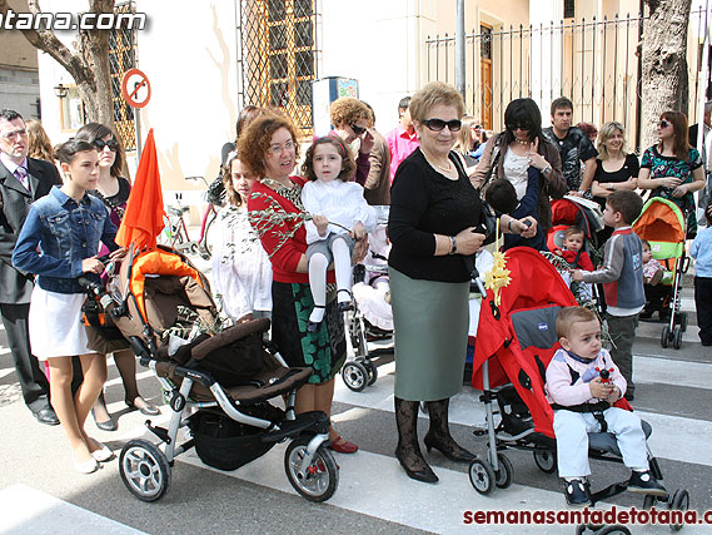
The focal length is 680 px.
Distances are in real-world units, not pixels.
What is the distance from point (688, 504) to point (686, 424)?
52.4 inches

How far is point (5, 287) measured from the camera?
5209 mm

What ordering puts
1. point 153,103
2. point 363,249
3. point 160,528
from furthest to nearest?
point 153,103
point 363,249
point 160,528

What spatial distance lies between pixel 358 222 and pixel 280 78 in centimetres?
1067

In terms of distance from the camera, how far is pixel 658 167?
702cm

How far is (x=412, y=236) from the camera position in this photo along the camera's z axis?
3.50m

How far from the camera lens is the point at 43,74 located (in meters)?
18.8

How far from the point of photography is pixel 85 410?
14.4 ft

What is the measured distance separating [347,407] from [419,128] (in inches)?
94.8

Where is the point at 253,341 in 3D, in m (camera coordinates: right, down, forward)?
(-0.57, 0.41, 3.74)

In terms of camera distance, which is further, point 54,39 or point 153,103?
point 153,103

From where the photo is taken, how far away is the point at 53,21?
1569 cm

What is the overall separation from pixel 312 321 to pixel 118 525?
4.83 ft

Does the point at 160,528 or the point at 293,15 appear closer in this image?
the point at 160,528

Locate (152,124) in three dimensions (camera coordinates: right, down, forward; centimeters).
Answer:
(-469, -328, 1562)

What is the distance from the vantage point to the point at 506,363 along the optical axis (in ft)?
11.8

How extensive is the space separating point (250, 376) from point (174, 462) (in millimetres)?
855

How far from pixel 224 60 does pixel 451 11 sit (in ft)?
15.9

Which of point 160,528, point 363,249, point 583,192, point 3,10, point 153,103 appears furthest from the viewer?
point 153,103

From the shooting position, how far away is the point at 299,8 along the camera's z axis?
13343mm

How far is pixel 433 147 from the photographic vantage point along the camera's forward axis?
11.9 ft

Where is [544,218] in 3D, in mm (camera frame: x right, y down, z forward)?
(1410, -364, 5053)

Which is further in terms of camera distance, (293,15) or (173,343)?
(293,15)
